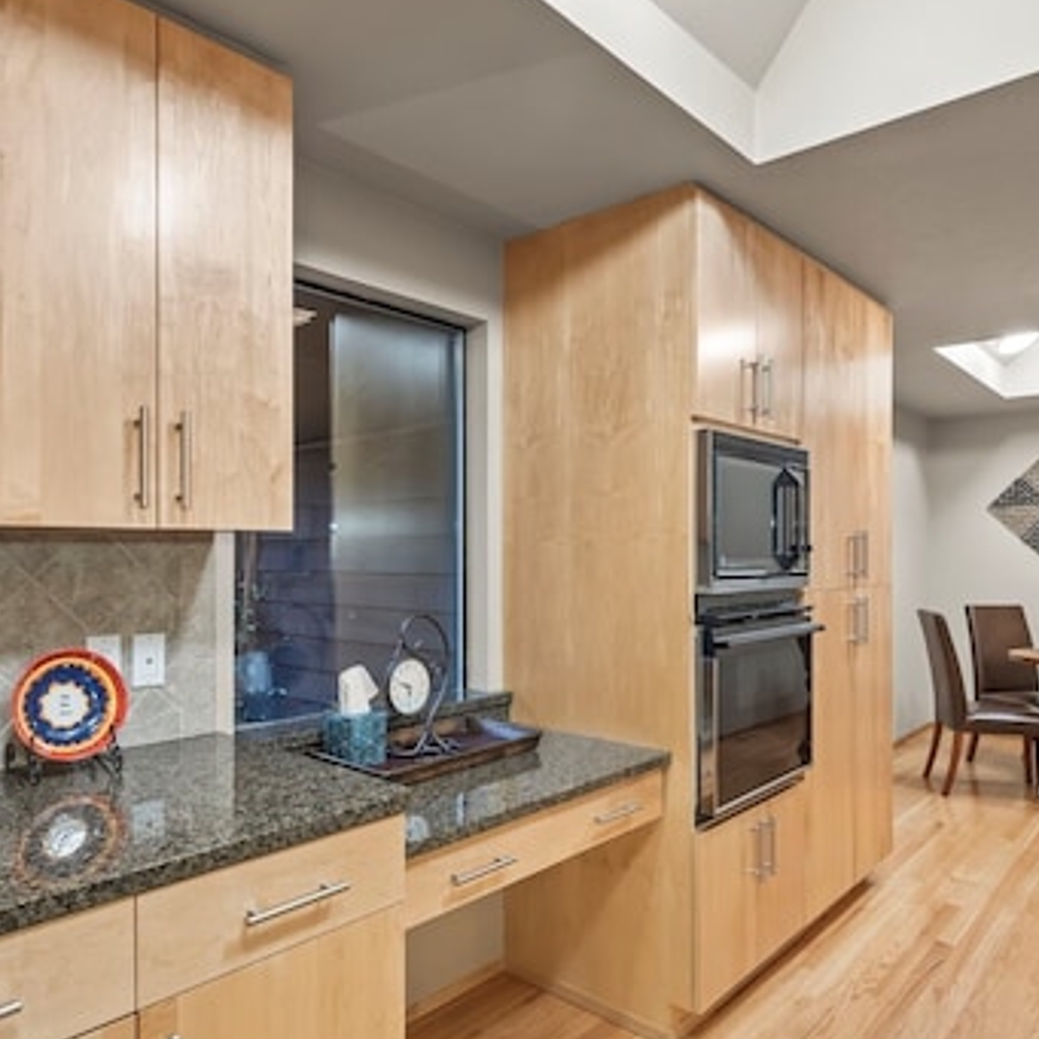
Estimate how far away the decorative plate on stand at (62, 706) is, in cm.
167.3
